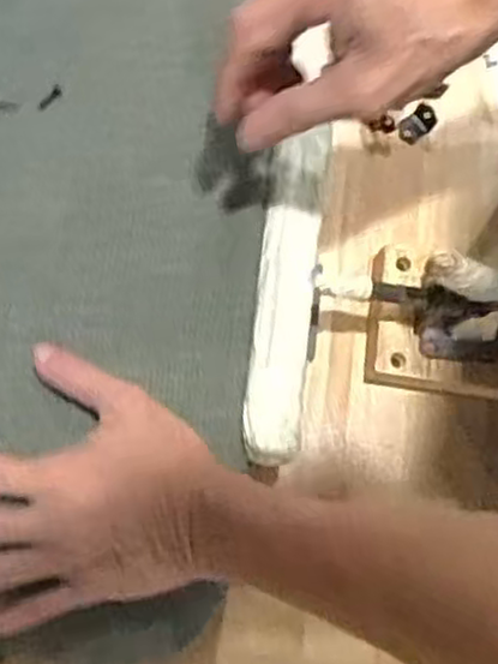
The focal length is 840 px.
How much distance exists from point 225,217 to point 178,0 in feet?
0.50

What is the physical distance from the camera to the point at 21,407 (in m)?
0.45

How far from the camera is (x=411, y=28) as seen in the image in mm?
391

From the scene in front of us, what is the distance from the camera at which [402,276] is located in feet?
1.78

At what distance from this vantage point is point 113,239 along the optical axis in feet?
1.56

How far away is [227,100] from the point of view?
40.5 cm

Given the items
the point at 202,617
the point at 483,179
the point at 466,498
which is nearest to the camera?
the point at 202,617

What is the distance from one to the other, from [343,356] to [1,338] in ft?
0.72

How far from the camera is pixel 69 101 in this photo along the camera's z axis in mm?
493

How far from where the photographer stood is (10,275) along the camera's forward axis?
463 millimetres

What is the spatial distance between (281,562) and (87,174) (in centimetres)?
25.0

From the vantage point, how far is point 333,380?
1.793ft

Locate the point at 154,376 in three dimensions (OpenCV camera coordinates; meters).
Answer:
(-0.052, 0.025, 0.458)

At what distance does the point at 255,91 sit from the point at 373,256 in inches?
6.75

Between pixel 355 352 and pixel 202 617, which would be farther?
pixel 355 352

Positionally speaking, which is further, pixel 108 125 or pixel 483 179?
pixel 483 179

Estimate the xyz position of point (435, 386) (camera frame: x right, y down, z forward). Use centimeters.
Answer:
(11.4, 3.5, 53.7)

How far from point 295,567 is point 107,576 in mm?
110

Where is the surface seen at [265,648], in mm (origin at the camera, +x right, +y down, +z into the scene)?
(10, 191, 495)

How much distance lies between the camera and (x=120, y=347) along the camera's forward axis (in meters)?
0.46

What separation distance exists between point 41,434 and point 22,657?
0.12m

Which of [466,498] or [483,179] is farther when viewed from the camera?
[483,179]

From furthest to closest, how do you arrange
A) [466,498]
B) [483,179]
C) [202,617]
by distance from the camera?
[483,179] → [466,498] → [202,617]
